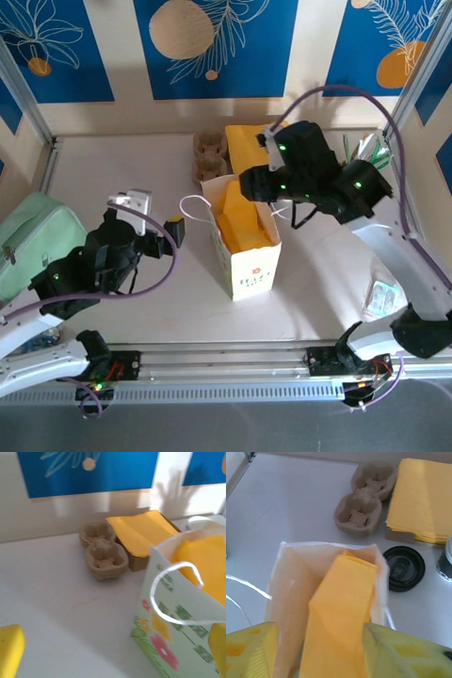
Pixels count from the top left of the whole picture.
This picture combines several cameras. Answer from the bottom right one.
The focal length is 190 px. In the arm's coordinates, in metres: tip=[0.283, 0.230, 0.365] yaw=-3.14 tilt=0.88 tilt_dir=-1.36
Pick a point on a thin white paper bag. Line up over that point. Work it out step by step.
Thin white paper bag: pixel (292, 589)
Spot straight below the gripper: (349, 637)
Error right in the image: about -0.077 m
Error up in the image: about 0.063 m
Image right, in the arm's axes = (cos(yaw), sin(yaw)) = (cos(-3.14), sin(-3.14)) = (-1.000, -0.002)
Image up, in the arm's axes = (-sin(yaw), cos(yaw)) = (0.002, -1.000)
Move = error right * image right + error up * image up = -0.077 * (-1.000, -0.002) + 0.063 * (0.002, -1.000) = (0.077, -0.063) m
Goal = tip + move = (0.283, 0.230) + (0.077, -0.063) = (0.360, 0.167) m
Length of the move = sqrt(0.077^2 + (-0.063)^2) = 0.099 m
Lined up before moving (within 0.02 m)? 0.099 >= 0.02, so no
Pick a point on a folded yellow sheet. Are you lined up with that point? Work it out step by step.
Folded yellow sheet: pixel (340, 607)
Spot straight below the gripper: (349, 637)
Error right in the image: about -0.007 m
Error up in the image: about 0.034 m
Image right, in the arm's axes = (cos(yaw), sin(yaw)) = (cos(-3.14), sin(-3.14)) = (-1.000, -0.002)
Image up, in the arm's axes = (-sin(yaw), cos(yaw)) = (0.002, -1.000)
Move = error right * image right + error up * image up = -0.007 * (-1.000, -0.002) + 0.034 * (0.002, -1.000) = (0.007, -0.034) m
Goal = tip + move = (0.283, 0.230) + (0.007, -0.034) = (0.290, 0.196) m
Length of the move = sqrt(0.007^2 + (-0.034)^2) = 0.035 m
Lined up (within 0.02 m)? 0.035 >= 0.02, so no
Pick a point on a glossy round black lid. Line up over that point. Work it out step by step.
Glossy round black lid: pixel (403, 569)
Spot straight below the gripper: (349, 637)
Error right in the image: about 0.108 m
Error up in the image: about 0.138 m
Image right, in the arm's axes = (cos(yaw), sin(yaw)) = (cos(-3.14), sin(-3.14)) = (-1.000, -0.002)
Image up, in the arm's axes = (-sin(yaw), cos(yaw)) = (0.002, -1.000)
Move = error right * image right + error up * image up = 0.108 * (-1.000, -0.002) + 0.138 * (0.002, -1.000) = (-0.108, -0.138) m
Goal = tip + move = (0.283, 0.230) + (-0.108, -0.138) = (0.175, 0.092) m
Length of the move = sqrt((-0.108)^2 + (-0.138)^2) = 0.175 m
Lined up before moving (within 0.02 m)? 0.175 >= 0.02, so no
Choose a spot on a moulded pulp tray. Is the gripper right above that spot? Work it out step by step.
Moulded pulp tray: pixel (366, 496)
Spot straight below the gripper: (349, 637)
Error right in the image: about 0.048 m
Error up in the image: about 0.323 m
Image right, in the arm's axes = (cos(yaw), sin(yaw)) = (cos(-3.14), sin(-3.14)) = (-1.000, -0.002)
Image up, in the arm's axes = (-sin(yaw), cos(yaw)) = (0.002, -1.000)
Move = error right * image right + error up * image up = 0.048 * (-1.000, -0.002) + 0.323 * (0.002, -1.000) = (-0.047, -0.323) m
Goal = tip + move = (0.283, 0.230) + (-0.047, -0.323) = (0.236, -0.093) m
Length of the move = sqrt((-0.047)^2 + (-0.323)^2) = 0.326 m
Lined up (within 0.02 m)? 0.326 >= 0.02, so no
